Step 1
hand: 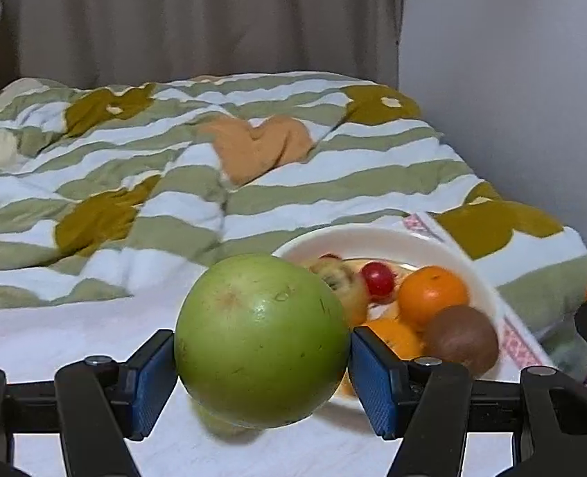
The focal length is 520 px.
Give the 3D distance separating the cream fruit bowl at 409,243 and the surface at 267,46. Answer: 1166 mm.
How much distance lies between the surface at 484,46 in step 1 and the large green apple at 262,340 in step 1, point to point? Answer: 1117 mm.
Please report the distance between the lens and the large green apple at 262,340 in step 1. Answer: 128 mm.
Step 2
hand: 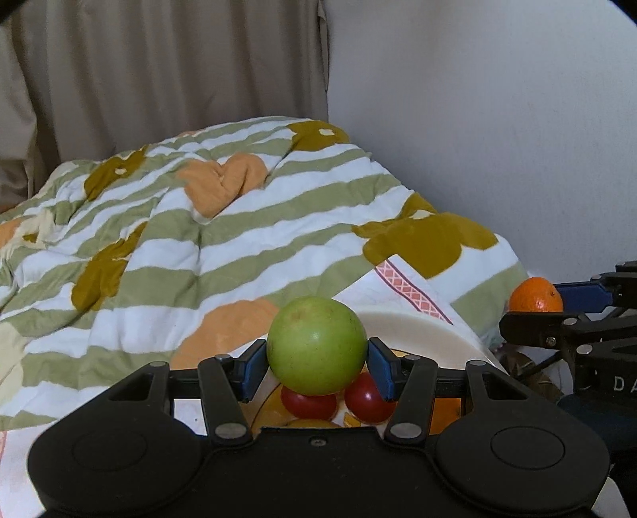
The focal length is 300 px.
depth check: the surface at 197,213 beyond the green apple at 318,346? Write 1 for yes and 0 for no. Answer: 1
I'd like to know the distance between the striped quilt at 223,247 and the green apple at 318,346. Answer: 470 mm.
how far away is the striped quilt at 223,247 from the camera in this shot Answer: 552 mm.
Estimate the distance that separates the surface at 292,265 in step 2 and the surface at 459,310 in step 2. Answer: 260 mm.
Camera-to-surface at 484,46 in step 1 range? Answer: 1050 mm.
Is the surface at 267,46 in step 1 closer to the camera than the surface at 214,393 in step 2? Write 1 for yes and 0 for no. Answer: 0
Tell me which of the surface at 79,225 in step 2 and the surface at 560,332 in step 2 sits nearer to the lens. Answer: The surface at 560,332 in step 2.
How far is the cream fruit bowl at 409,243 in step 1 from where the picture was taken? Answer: 464 mm.
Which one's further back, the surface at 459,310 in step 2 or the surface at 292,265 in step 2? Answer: The surface at 292,265 in step 2.
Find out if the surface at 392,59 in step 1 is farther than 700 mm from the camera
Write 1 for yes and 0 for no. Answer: 1
